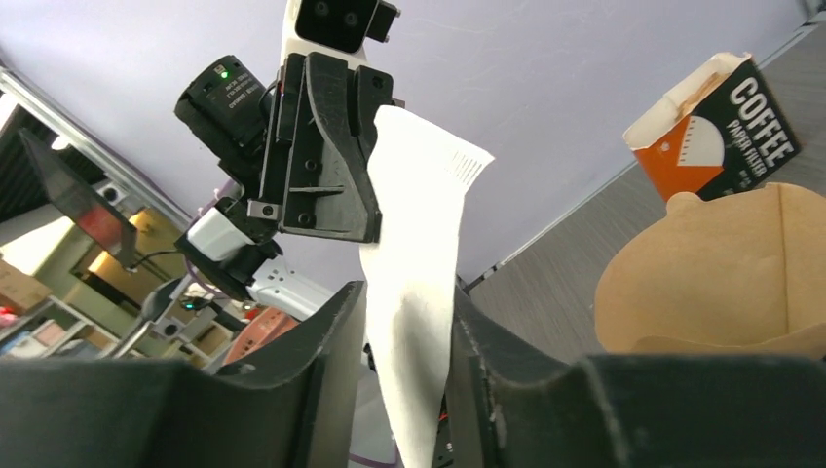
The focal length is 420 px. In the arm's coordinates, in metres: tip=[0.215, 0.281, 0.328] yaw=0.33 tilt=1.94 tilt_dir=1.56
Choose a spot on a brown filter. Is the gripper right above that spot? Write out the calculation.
Brown filter: pixel (663, 301)
Going straight down, the gripper lands at: (399, 290)
Error right in the image ≈ 0.073 m
Error up in the image ≈ 0.034 m (as if seen from straight overhead; perspective puts the point's pixel below the landing spot)
Image right, in the arm's axes = (cos(yaw), sin(yaw)) = (cos(0.33), sin(0.33)) = (0.946, 0.324)
Image up, in the arm's axes = (-sin(yaw), cos(yaw)) = (-0.324, 0.946)
Move = error right * image right + error up * image up = 0.073 * (0.946, 0.324) + 0.034 * (-0.324, 0.946) = (0.058, 0.056) m
Target = tip + move = (0.215, 0.281) + (0.058, 0.056) = (0.273, 0.337) m
Length of the move = sqrt(0.058^2 + 0.056^2) = 0.081 m
Lined up (within 0.02 m)? 0.081 >= 0.02, so no
